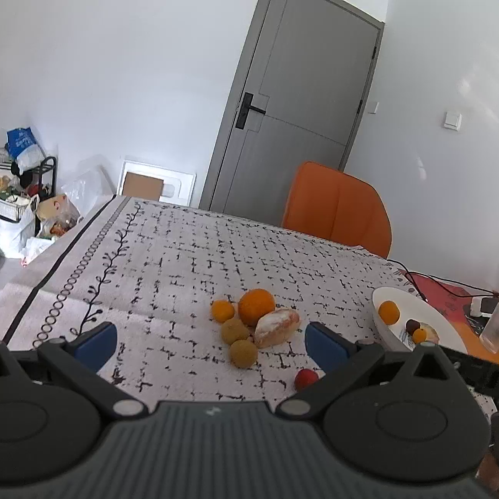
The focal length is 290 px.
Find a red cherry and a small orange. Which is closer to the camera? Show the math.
Red cherry: pixel (306, 376), depth ≈ 23.9 cm
Small orange: pixel (256, 304), depth ≈ 30.4 cm
Depths: 23.9 < 30.4
Closer to the camera: red cherry
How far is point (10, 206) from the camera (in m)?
1.285
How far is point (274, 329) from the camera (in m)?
0.280
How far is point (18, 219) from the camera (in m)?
1.313
